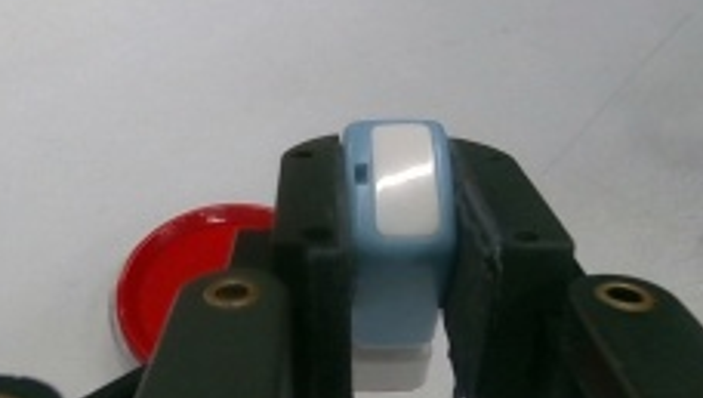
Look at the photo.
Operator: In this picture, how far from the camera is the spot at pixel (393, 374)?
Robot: 117 mm
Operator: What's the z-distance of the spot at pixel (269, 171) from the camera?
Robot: 275 mm
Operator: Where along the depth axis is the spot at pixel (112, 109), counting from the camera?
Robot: 292 mm
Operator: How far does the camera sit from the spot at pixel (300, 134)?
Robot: 294 mm
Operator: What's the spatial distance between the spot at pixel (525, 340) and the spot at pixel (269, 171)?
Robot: 199 mm
